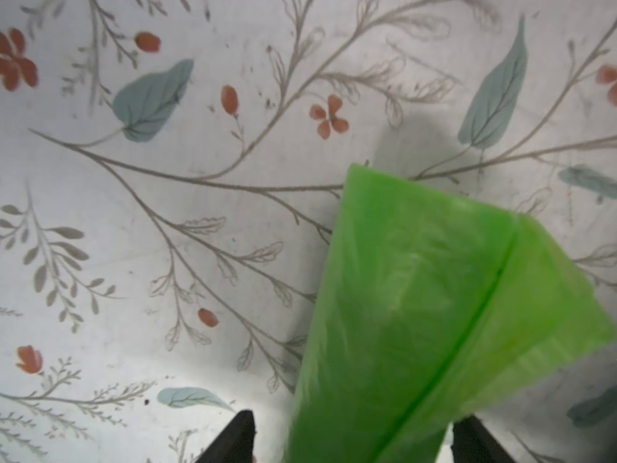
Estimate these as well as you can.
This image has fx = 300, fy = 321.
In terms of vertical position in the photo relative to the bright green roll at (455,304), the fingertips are further down.
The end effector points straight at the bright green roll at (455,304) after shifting 2.1 centimetres right and 5.2 centimetres up.
